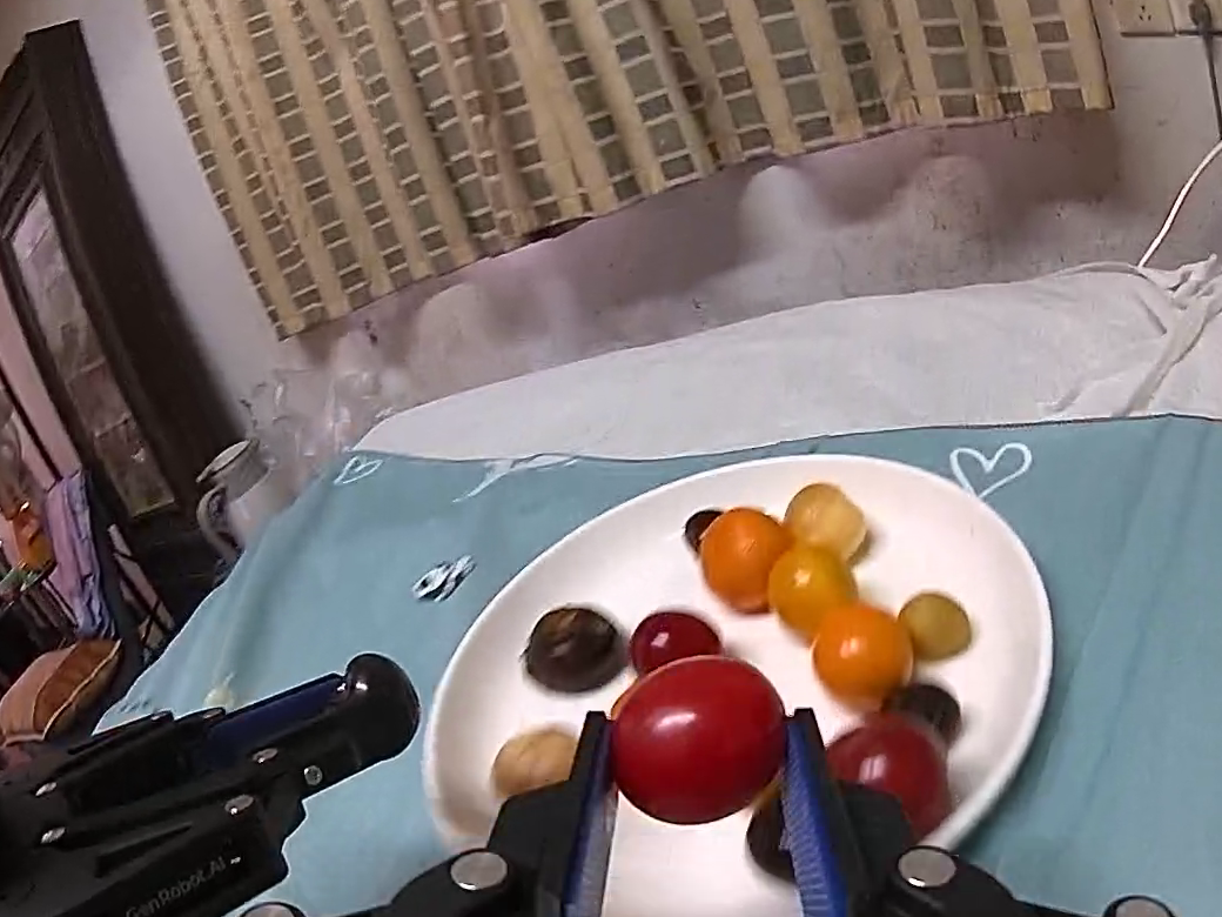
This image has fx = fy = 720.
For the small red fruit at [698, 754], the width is 3 cm.
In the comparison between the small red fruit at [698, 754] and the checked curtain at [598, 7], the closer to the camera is the small red fruit.
